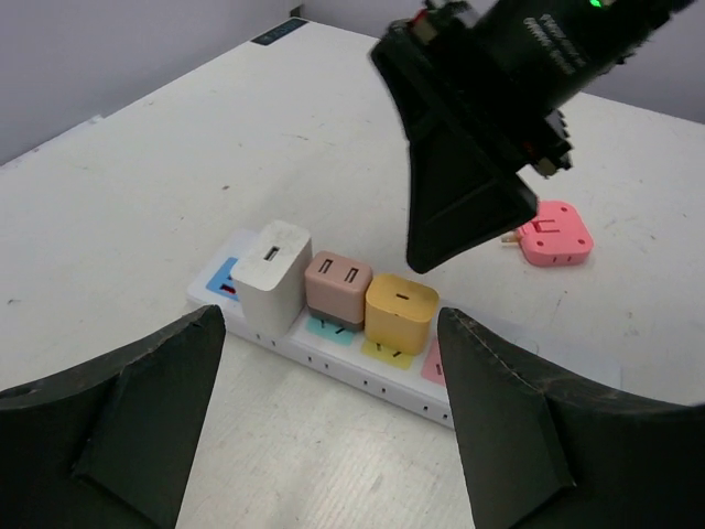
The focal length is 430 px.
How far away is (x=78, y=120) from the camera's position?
533 mm

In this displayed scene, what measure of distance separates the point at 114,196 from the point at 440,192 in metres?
0.357

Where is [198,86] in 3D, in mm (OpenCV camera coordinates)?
(-193, -242, 571)

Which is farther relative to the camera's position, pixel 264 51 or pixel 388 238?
pixel 264 51

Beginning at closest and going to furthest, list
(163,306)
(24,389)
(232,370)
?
(24,389) < (232,370) < (163,306)

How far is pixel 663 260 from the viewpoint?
0.371 meters

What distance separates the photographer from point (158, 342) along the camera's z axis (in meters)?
0.107

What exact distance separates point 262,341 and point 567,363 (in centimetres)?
20.6

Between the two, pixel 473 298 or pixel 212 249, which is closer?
pixel 473 298

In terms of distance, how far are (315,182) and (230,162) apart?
3.91 inches

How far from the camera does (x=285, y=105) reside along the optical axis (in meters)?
0.537

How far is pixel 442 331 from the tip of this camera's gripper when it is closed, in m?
0.038

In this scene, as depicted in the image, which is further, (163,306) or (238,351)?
(163,306)

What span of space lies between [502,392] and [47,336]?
356mm

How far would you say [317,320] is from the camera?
0.985 feet

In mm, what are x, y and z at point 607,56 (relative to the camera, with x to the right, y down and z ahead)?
(103, -83, 167)

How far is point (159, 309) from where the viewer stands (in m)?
0.344

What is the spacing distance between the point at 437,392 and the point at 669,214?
314 millimetres

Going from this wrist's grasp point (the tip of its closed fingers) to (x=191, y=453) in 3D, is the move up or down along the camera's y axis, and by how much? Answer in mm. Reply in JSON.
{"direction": "down", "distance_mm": 35}

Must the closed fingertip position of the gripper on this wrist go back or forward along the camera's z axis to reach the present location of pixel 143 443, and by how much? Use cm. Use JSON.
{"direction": "back", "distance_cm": 5.7}

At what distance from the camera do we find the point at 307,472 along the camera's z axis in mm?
266

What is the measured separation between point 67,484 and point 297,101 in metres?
0.534

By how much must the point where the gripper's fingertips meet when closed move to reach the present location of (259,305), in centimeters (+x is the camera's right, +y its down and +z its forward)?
(-4.7, 0.6, 11.8)

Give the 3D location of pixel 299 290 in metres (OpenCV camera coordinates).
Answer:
(-0.030, 0.014, 0.285)

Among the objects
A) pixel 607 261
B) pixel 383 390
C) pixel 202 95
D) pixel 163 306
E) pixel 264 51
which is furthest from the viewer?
pixel 264 51

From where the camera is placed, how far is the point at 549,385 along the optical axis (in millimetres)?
79

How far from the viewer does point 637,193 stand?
42.6cm
